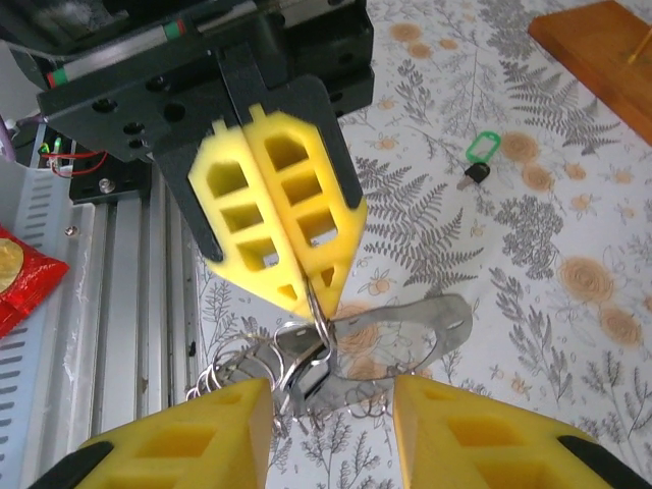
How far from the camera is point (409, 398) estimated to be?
7.8 centimetres

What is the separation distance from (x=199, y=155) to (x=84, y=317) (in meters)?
0.259

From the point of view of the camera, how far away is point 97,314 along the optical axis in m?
0.306

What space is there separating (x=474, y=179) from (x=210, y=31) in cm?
31.0

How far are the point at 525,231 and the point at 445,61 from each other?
0.239 m

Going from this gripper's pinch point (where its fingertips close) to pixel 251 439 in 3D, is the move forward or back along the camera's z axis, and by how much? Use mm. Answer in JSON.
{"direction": "back", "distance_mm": 21}

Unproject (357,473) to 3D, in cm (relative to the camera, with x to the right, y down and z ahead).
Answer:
(1.8, 14.6, 25.1)

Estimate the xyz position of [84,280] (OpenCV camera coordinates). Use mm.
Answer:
(-199, 30, 320)

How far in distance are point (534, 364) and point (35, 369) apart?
0.362 meters

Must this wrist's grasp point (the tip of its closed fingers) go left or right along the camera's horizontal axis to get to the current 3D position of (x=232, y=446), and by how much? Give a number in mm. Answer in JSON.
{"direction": "left", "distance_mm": 16}

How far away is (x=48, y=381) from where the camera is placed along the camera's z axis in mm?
281

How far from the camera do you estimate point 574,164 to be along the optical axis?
38.2 centimetres

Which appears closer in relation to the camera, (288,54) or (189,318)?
(288,54)

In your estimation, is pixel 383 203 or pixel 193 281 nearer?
pixel 193 281

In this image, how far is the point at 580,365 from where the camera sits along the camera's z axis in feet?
0.936

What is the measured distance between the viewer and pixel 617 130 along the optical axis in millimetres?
405

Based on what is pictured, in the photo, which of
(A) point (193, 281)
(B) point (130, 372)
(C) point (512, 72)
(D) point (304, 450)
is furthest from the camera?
(C) point (512, 72)

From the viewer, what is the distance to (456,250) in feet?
1.098

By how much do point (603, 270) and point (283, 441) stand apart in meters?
0.285

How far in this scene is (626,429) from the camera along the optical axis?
0.263m

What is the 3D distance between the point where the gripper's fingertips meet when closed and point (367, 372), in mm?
200

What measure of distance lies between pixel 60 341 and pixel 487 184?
14.94 inches

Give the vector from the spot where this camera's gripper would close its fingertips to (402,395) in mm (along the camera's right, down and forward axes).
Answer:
(14, -4, -10)

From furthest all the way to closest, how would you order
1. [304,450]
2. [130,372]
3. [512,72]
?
[512,72] > [130,372] > [304,450]

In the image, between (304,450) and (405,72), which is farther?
(405,72)

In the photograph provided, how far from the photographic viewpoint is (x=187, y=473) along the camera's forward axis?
0.187 feet

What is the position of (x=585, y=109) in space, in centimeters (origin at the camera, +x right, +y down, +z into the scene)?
(27.4, -14.4, 42.1)
